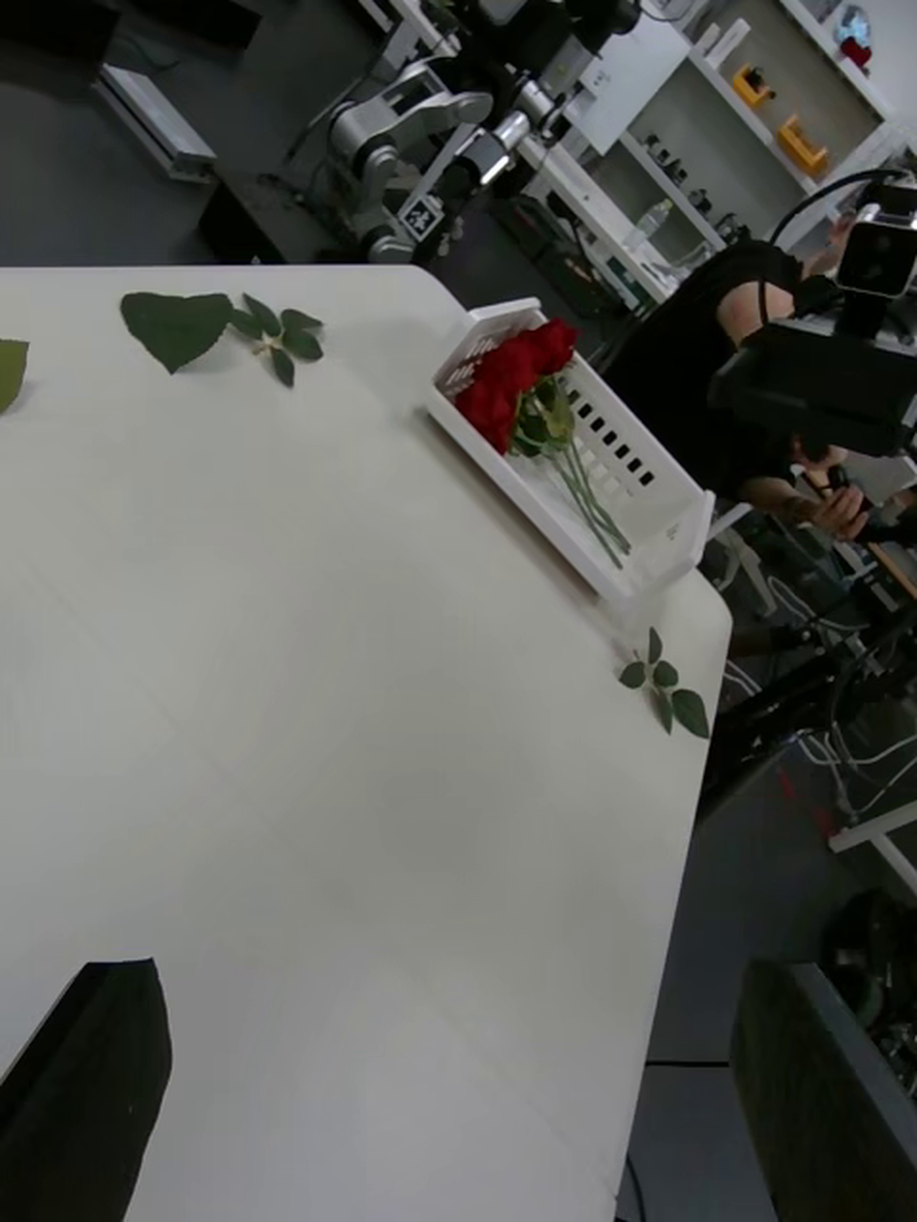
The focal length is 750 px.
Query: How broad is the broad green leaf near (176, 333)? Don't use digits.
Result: seven centimetres
